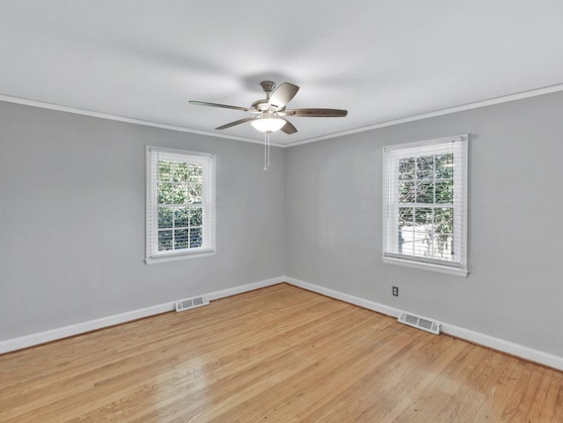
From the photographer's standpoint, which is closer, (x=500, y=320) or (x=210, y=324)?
(x=500, y=320)

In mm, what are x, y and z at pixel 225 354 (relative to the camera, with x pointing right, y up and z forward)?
(-557, -1404, 2966)

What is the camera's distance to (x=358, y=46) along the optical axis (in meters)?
2.00

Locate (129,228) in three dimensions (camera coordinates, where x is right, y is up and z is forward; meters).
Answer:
(-1.90, -0.21, 3.75)

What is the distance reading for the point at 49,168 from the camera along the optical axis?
3.17 meters

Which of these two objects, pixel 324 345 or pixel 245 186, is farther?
pixel 245 186

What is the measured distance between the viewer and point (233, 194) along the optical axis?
476 centimetres

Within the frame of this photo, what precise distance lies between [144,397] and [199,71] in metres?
2.56

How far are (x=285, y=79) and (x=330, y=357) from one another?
2.58 m

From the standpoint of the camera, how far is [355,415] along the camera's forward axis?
2.12 m

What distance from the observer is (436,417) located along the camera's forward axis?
83.0 inches

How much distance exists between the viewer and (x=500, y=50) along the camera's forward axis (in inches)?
80.7

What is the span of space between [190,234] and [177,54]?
2.72m

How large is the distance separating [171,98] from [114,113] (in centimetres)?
98

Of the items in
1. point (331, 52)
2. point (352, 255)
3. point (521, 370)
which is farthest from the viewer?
point (352, 255)

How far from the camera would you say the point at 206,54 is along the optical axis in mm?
2116

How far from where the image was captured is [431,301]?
3546 mm

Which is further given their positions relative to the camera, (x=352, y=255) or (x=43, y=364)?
(x=352, y=255)

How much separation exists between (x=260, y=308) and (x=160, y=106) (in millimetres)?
2854

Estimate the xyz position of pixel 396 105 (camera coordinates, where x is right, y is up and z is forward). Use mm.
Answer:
(1229, 1134, 3229)

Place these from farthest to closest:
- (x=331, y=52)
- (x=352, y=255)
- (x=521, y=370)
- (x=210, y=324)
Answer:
1. (x=352, y=255)
2. (x=210, y=324)
3. (x=521, y=370)
4. (x=331, y=52)

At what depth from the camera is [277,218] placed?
17.7 ft

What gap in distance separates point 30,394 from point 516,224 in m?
4.46
